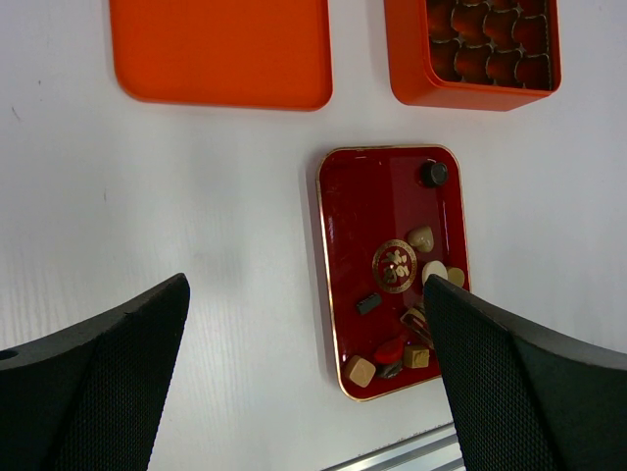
Looking at this photo, which direction (right or left) should the gripper shift to avoid the dark red tray at pixel <373, 196>?
1: right 2: left
Answer: 2
Relative to the tan square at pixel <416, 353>, is the dark red tray at pixel <373, 196> up or down in the image?
1: up 2: down
Answer: 1
Should a helper move the tan square left or right, as seen here, to put it in line with the gripper?
1: left 2: right
Answer: 1
